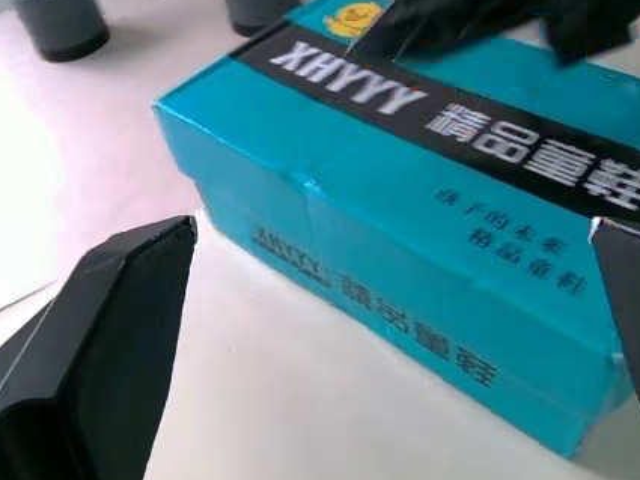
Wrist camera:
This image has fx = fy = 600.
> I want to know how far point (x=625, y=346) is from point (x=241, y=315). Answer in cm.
19.0 cm
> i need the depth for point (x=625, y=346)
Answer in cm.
9.0 cm
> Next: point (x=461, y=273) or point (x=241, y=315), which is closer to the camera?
Point (x=461, y=273)
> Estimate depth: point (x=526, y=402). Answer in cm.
19.6 cm
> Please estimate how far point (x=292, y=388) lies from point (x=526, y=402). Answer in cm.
8.9 cm
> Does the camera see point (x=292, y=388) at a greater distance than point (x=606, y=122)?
Yes
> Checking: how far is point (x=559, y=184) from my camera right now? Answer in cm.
18.7 cm
